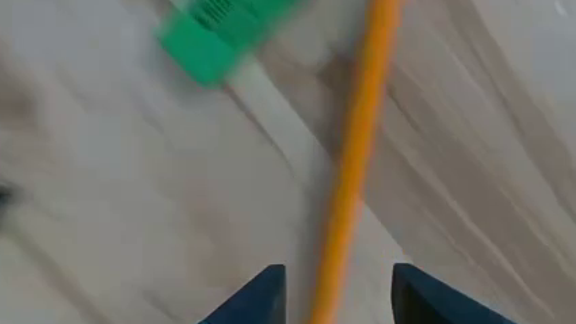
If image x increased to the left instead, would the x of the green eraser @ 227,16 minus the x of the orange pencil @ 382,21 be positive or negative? Positive
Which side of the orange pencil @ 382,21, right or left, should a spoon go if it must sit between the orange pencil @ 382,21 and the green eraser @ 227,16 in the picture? Left
